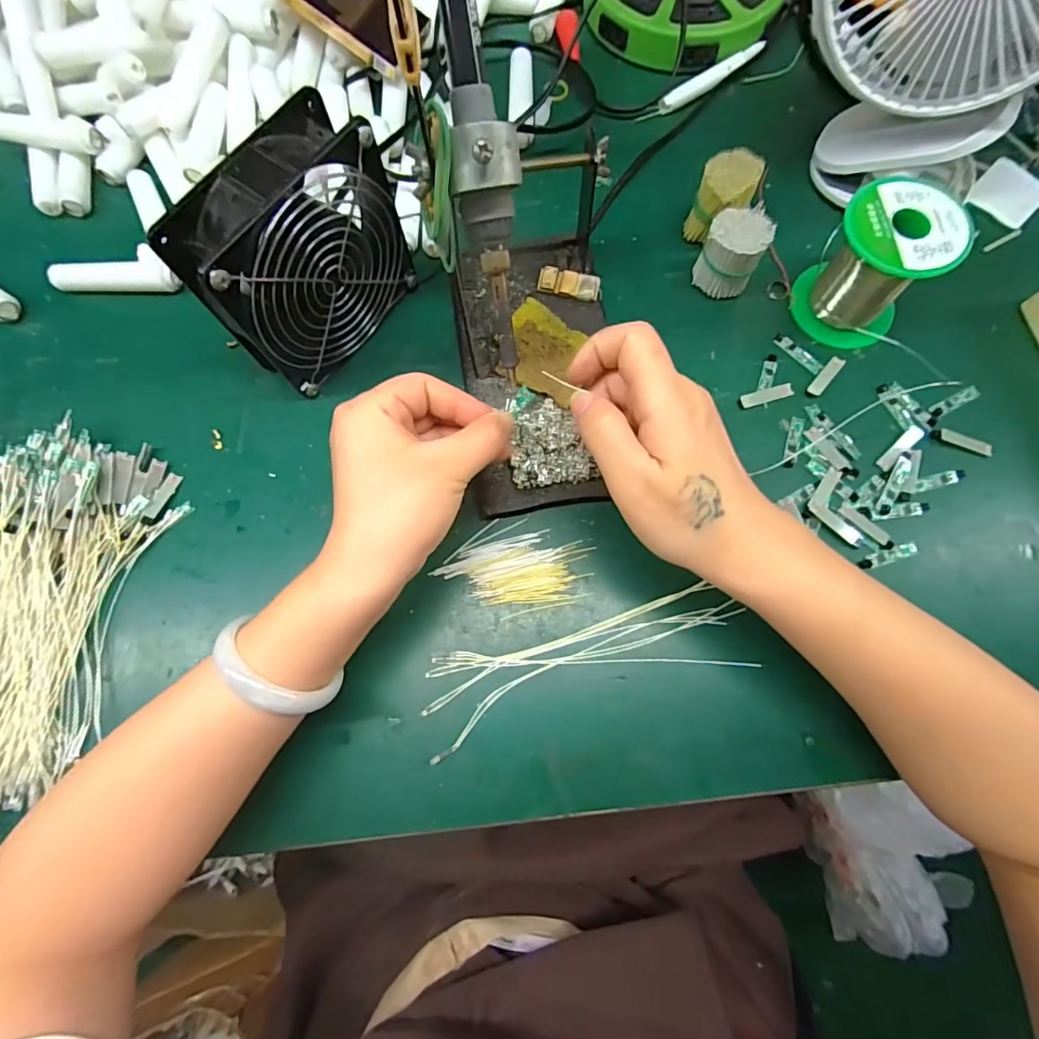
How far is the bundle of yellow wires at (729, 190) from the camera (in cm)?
35.1
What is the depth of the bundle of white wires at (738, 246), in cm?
33.8
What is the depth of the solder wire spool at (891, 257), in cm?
31.8
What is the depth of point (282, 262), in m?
0.28
